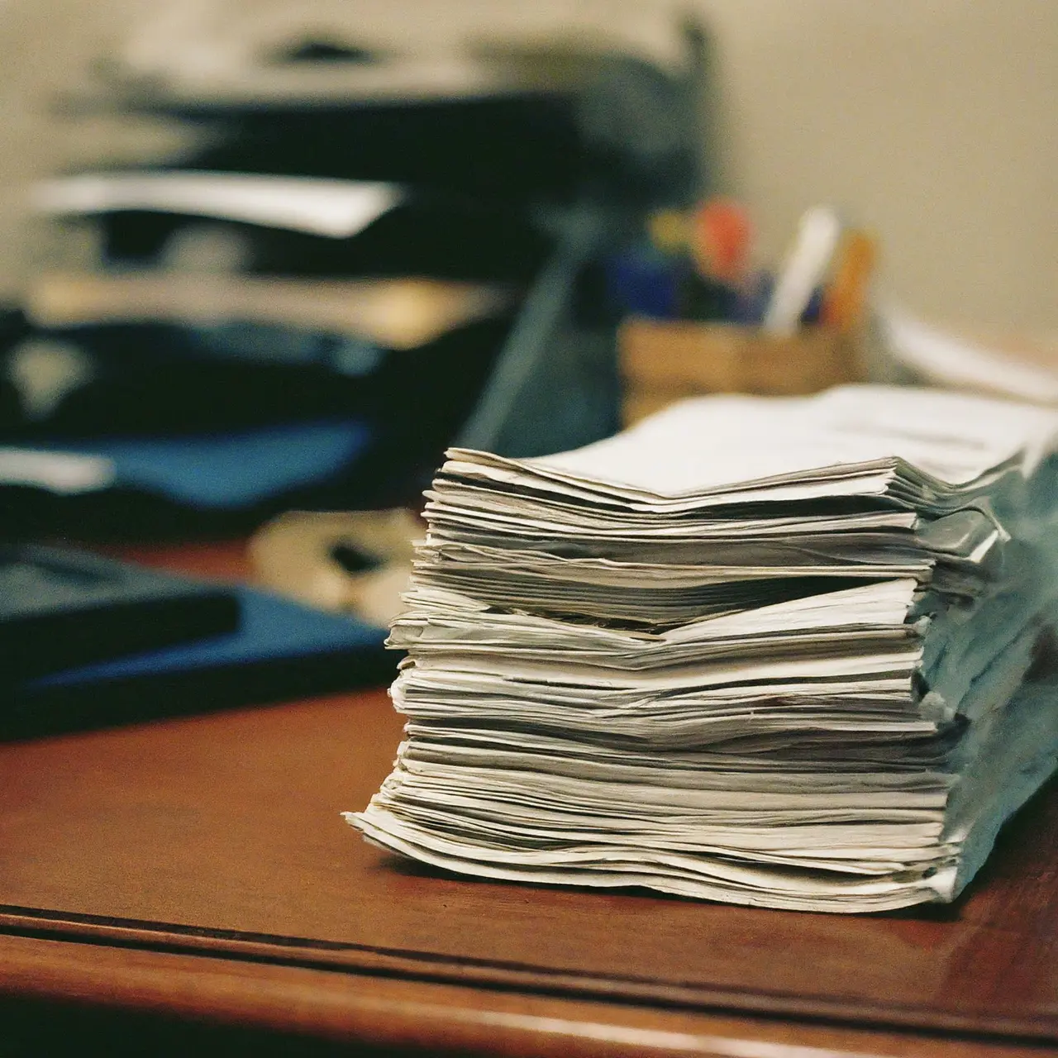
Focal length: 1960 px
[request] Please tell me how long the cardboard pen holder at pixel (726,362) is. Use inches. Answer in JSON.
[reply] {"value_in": 4.8}
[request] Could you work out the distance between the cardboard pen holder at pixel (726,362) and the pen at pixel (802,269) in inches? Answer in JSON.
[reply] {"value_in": 2.7}
